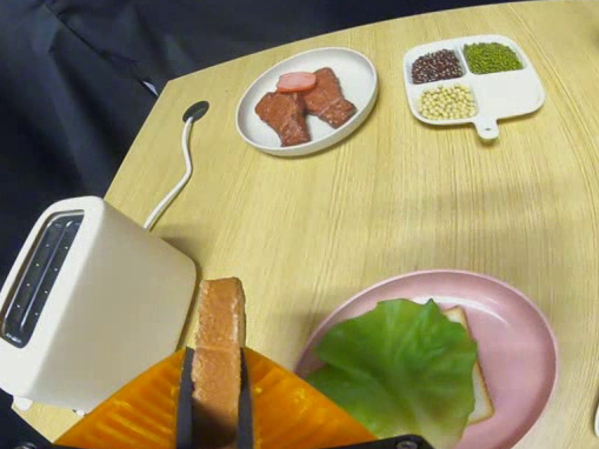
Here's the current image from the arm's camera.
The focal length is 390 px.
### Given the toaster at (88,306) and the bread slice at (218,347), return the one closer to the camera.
The bread slice

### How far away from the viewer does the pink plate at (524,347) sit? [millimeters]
Around 245 millimeters

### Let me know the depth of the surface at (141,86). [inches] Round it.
Around 38 inches

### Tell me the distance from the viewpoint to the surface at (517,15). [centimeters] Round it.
Around 43 centimeters

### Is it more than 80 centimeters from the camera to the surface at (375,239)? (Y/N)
N

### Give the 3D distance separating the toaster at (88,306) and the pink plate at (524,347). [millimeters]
Around 348 millimeters

